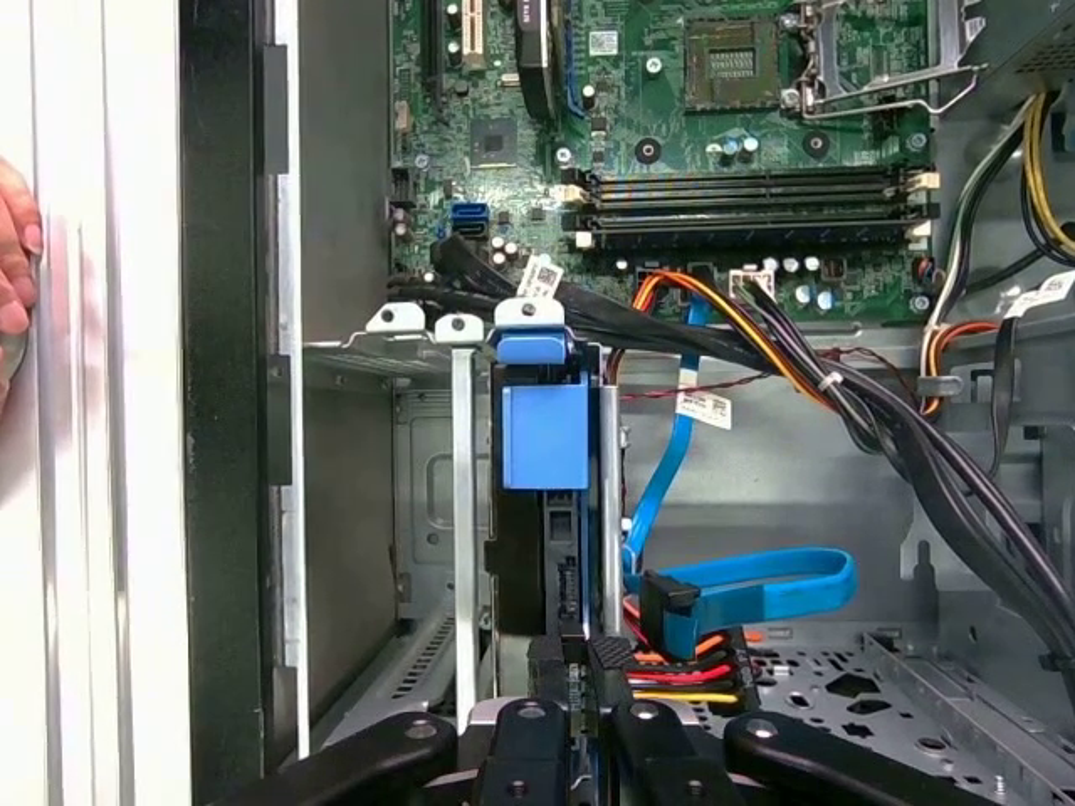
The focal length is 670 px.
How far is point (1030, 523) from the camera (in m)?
0.296
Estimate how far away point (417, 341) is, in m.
0.175
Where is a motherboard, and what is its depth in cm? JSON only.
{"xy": [617, 138], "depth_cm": 30.7}
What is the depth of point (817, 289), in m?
0.298
